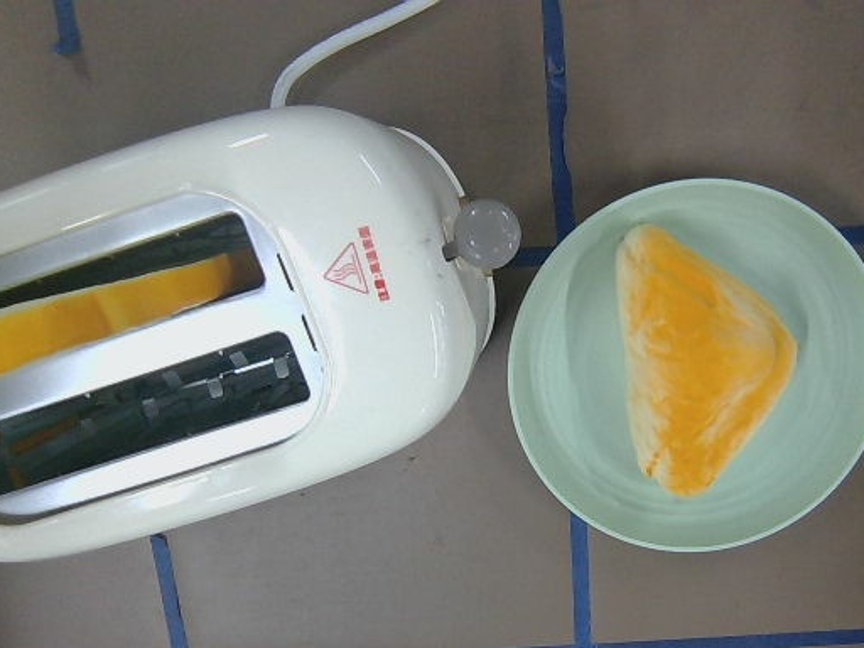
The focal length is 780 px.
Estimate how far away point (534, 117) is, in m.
0.40
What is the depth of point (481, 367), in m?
0.43
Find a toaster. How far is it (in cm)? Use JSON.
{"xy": [243, 304], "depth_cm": 26.6}
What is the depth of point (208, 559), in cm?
45.9
